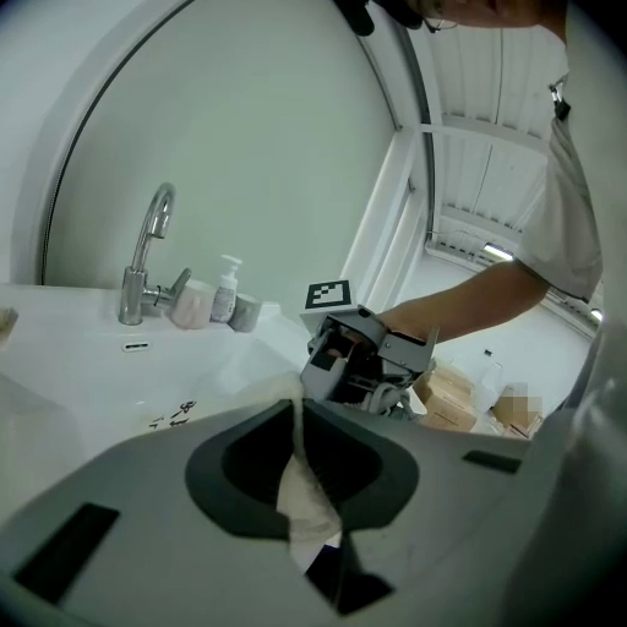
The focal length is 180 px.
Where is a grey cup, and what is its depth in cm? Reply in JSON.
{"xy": [246, 312], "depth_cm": 48.3}
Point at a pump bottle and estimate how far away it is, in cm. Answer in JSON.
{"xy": [225, 293], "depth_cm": 43.1}
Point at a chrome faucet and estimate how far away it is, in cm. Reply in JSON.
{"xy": [145, 251], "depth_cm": 26.8}
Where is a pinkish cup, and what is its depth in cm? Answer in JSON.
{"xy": [192, 305], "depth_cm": 35.5}
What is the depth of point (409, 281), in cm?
305.8
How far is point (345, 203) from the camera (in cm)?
107.7
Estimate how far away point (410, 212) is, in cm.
205.4
